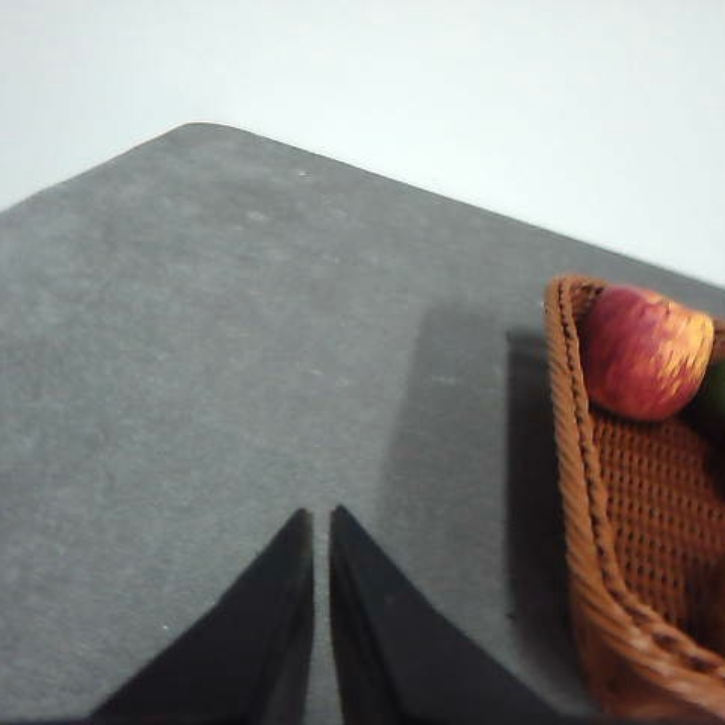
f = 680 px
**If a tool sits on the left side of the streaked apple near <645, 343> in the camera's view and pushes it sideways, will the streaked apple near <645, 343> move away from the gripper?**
Yes

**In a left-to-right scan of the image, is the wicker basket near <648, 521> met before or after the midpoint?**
After

